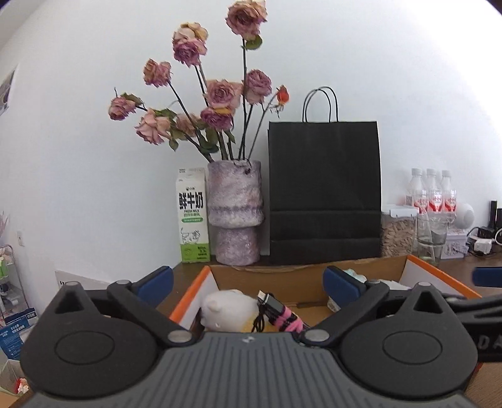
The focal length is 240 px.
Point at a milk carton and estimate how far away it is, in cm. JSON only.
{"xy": [190, 183], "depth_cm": 55.3}
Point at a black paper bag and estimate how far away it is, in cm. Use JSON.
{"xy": [325, 167], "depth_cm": 49.3}
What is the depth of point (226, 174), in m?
0.51
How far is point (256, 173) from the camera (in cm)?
52.8
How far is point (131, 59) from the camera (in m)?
0.63
